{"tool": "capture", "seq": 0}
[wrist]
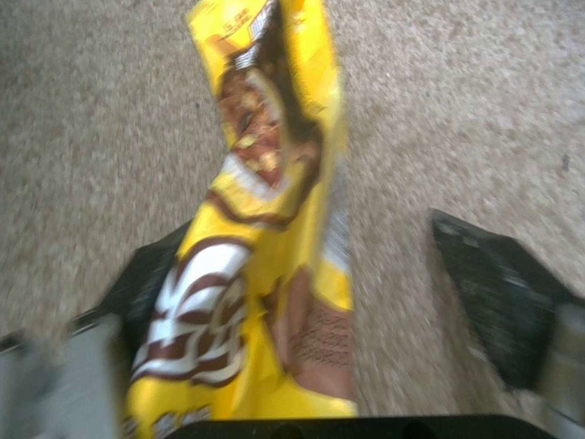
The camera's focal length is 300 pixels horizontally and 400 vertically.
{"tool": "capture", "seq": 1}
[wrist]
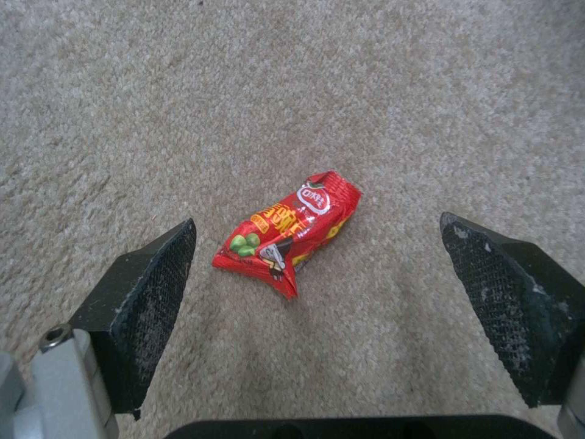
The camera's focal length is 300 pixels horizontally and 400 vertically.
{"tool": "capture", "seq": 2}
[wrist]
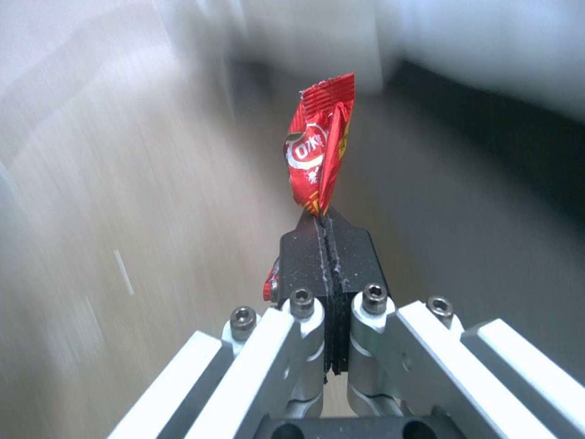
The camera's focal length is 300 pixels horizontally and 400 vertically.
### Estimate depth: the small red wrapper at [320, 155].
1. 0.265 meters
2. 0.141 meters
2

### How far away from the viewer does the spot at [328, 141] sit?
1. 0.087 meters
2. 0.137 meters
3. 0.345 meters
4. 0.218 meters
2

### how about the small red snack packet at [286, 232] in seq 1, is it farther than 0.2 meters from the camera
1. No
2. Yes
1

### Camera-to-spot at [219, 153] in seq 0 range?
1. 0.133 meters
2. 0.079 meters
1

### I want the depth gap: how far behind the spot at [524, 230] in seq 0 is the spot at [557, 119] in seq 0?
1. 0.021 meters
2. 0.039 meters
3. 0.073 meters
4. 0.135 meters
1

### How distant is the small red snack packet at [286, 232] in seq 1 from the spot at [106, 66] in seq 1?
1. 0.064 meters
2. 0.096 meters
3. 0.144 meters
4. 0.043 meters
3

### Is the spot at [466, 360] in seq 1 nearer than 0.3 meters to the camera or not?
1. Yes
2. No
1

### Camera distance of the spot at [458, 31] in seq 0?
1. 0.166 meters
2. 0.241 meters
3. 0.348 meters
1

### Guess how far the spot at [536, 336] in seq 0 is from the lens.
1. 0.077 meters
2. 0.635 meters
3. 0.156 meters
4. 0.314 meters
1

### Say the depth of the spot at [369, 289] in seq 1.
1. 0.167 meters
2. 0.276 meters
1

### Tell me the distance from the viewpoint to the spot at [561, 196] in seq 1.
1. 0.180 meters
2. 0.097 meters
1

